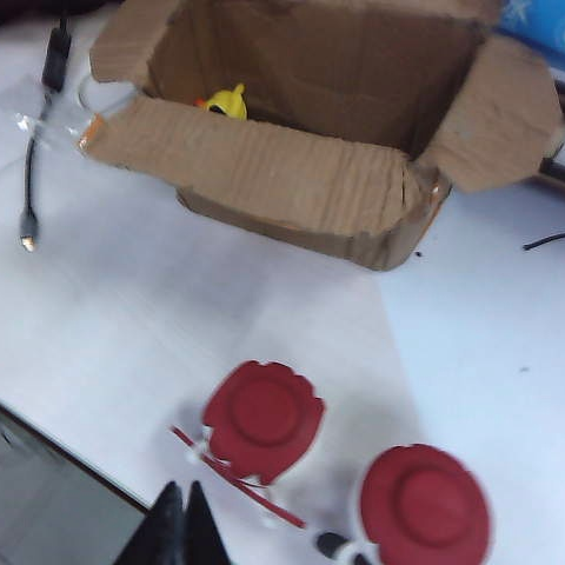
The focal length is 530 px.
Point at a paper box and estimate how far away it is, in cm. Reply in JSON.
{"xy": [384, 102], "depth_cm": 39.3}
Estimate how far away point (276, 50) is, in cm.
39.9
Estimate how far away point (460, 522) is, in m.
0.25
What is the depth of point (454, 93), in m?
0.34
